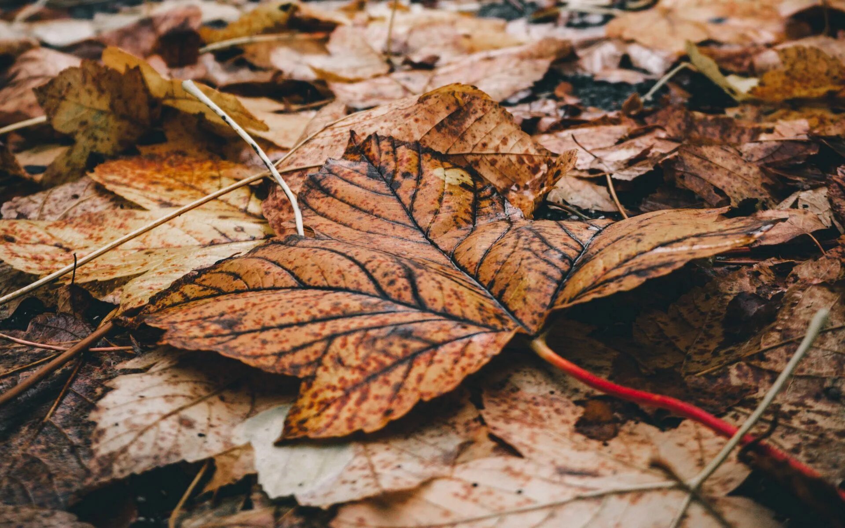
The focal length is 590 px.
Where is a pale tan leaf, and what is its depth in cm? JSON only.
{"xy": [176, 414], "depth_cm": 12.0}
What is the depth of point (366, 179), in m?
0.162
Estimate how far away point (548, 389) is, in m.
0.122
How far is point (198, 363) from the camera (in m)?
0.131
